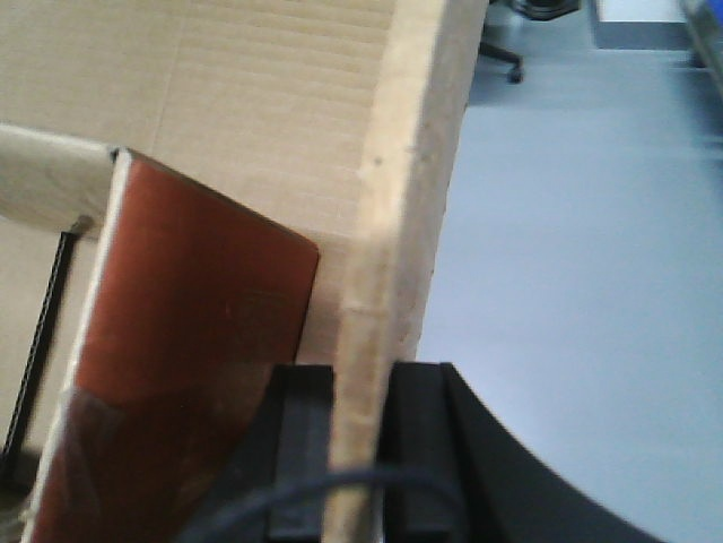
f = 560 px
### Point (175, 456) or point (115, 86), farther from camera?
point (115, 86)

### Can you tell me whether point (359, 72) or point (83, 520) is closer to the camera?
point (83, 520)

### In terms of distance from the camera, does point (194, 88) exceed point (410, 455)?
Yep

